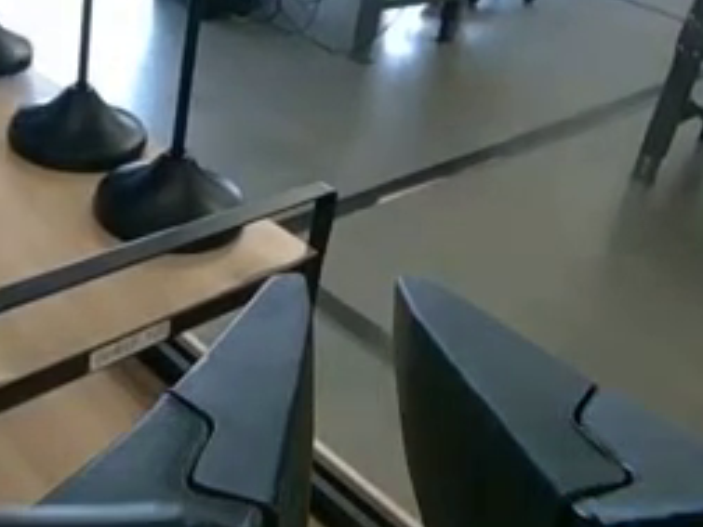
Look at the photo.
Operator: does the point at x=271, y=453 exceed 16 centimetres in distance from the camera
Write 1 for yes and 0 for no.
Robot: 0
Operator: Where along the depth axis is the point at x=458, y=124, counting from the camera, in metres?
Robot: 3.086 metres
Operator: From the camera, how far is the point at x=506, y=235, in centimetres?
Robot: 251.8 centimetres
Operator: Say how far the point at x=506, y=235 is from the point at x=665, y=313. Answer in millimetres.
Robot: 448 millimetres
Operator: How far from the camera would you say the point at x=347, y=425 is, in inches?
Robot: 70.0 inches
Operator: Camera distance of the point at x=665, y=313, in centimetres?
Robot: 233.8 centimetres
